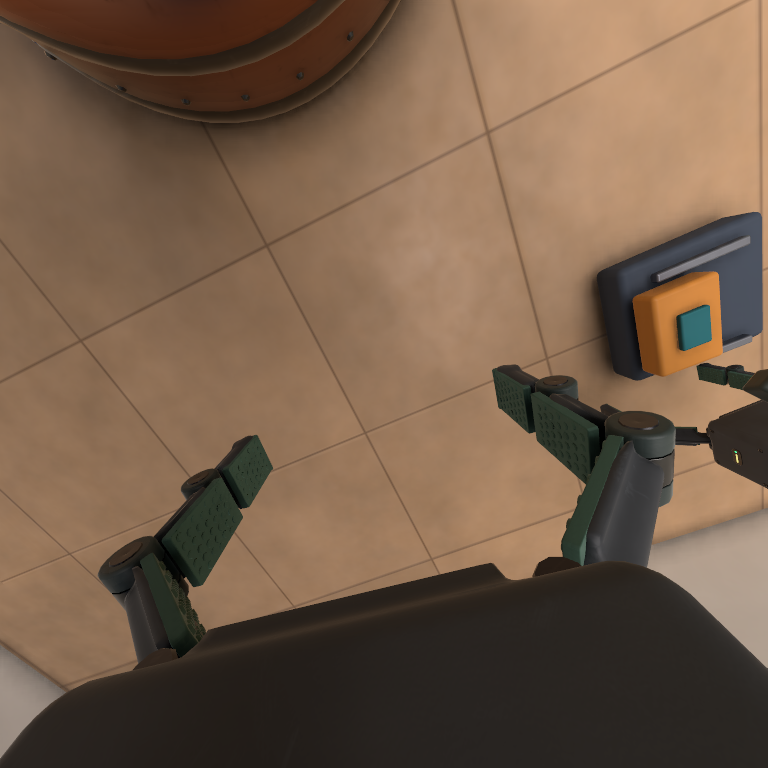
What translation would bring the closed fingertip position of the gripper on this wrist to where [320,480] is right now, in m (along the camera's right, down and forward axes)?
(-0.112, 0.154, 0.358)

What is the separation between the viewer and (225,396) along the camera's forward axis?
470mm

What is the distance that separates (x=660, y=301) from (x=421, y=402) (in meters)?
0.327

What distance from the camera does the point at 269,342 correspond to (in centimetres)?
44.3

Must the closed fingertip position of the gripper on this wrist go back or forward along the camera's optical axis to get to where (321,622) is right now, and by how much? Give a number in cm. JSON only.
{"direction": "back", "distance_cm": 12.4}

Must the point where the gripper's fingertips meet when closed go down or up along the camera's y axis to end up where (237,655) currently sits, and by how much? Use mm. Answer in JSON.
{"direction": "down", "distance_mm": 17}

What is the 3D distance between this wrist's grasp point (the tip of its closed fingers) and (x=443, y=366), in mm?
313

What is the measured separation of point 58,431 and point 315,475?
1.409ft

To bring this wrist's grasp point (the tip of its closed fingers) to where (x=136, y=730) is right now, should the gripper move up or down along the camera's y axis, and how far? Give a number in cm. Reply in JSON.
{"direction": "down", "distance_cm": 2.1}

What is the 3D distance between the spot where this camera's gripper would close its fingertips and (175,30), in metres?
0.316

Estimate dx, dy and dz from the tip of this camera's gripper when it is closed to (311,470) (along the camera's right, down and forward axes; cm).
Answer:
(-12.6, 13.4, 35.1)

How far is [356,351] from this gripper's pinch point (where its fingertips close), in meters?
0.293

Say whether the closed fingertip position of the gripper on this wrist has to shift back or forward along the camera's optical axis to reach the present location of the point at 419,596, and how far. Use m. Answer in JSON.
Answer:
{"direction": "back", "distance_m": 0.124}

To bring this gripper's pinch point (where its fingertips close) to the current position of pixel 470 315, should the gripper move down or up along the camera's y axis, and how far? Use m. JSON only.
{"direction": "up", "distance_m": 0.124}

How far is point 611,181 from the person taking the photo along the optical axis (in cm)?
38.4

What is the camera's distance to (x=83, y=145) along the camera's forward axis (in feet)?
1.175

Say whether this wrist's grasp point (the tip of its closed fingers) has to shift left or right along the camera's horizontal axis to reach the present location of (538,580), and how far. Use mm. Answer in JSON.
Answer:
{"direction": "right", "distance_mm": 25}

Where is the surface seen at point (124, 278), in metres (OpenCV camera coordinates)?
(-0.366, -0.149, 0.409)

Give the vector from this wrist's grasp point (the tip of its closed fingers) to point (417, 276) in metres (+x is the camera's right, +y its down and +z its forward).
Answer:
(0.052, -0.176, 0.248)

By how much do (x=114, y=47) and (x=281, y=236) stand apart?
19.5 cm
